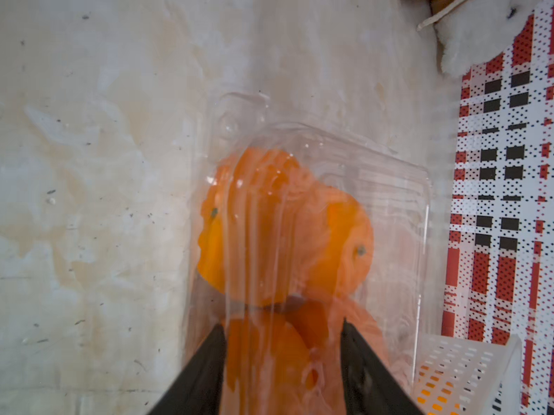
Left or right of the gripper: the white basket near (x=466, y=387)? From the hand's current position, the white basket is to the right.
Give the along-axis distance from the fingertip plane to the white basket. The white basket lies ahead of the gripper tips, along the gripper axis, by 61 millimetres.
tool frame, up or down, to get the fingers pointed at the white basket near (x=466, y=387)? To aim directly at the white basket near (x=466, y=387), the end effector must shift, in its own frame, down.
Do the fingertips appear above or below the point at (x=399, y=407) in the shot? In the shot, the fingertips are above the point at (x=399, y=407).
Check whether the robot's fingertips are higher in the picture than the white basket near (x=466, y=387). Yes.
